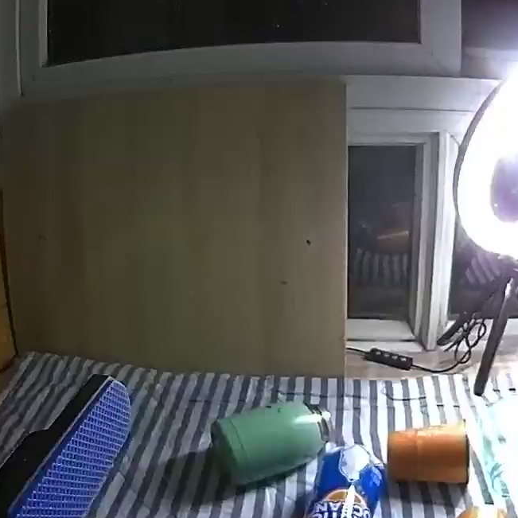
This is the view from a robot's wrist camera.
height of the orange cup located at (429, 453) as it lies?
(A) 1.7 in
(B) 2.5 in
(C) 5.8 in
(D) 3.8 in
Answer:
(B)
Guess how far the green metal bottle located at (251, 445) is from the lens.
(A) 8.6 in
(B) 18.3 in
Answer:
(B)
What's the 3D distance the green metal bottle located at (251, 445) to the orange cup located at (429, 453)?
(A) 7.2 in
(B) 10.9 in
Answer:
(A)
